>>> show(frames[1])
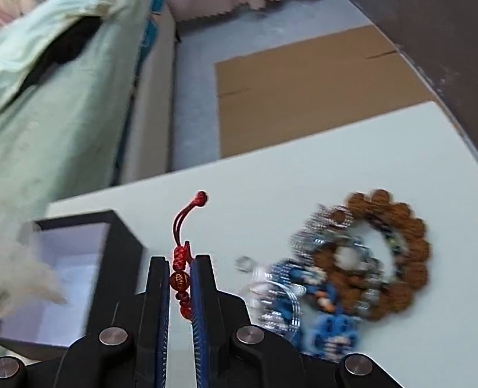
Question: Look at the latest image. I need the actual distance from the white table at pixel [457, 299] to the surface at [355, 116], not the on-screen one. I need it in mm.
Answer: about 806 mm

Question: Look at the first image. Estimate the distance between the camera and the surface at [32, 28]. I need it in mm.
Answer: about 650 mm

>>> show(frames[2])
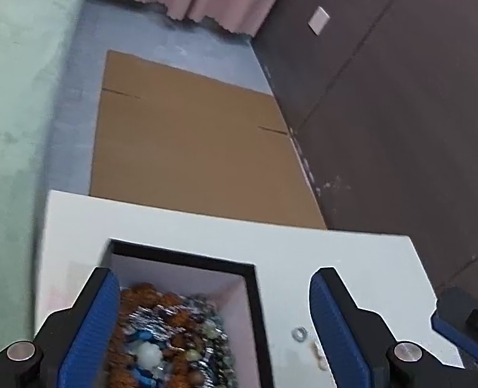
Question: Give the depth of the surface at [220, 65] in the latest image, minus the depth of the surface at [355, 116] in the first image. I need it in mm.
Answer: 563 mm

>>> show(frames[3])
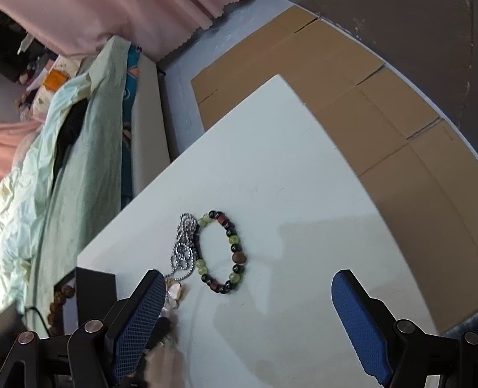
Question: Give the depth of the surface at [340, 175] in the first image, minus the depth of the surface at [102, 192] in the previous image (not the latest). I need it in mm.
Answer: -560 mm

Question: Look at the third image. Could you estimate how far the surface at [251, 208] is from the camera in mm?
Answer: about 205 mm

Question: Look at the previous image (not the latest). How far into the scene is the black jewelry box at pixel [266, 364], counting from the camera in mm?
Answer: about 223 mm

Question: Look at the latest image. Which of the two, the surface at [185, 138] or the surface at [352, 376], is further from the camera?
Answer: the surface at [185, 138]

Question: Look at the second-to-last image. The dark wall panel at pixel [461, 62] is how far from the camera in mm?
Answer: about 776 mm

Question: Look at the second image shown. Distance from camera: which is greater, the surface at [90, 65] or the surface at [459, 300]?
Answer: the surface at [90, 65]

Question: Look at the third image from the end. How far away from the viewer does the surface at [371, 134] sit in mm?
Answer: about 303 mm

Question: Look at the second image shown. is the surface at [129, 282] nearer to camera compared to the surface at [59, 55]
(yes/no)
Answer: yes

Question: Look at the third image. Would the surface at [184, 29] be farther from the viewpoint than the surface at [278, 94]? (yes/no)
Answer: yes

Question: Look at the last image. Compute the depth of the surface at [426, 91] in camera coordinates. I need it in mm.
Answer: about 512 mm

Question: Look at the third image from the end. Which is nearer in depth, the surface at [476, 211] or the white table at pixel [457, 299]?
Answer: the white table at pixel [457, 299]

